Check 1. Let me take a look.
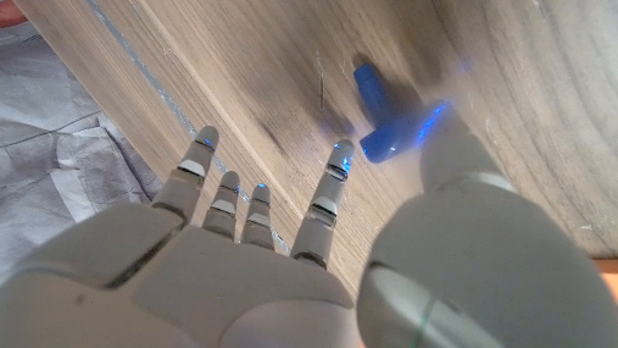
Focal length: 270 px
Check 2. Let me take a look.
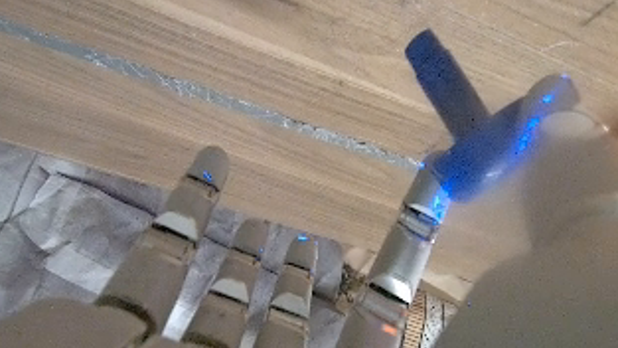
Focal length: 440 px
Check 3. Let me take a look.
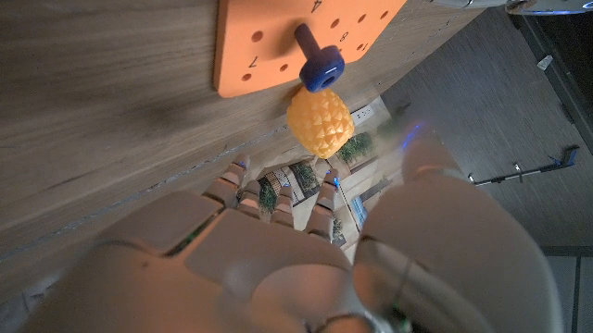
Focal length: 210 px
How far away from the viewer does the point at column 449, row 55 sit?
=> 154.8 cm.
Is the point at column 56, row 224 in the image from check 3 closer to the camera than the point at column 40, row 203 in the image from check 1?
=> Yes.
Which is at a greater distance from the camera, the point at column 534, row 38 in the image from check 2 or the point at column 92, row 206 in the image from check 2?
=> The point at column 92, row 206 in the image from check 2.
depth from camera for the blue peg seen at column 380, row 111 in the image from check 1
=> 16.1 cm.
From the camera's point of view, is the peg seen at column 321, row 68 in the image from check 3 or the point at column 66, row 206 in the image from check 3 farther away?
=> The point at column 66, row 206 in the image from check 3.
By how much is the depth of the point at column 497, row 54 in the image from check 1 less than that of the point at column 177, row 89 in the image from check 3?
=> 3.1 cm.
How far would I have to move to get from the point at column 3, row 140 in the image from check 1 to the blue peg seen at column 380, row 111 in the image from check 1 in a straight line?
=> 58.1 cm.
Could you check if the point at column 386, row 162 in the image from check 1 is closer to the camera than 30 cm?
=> Yes.
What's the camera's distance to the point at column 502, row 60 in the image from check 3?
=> 135.7 cm.
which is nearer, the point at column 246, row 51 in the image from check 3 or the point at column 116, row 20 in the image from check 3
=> The point at column 116, row 20 in the image from check 3.
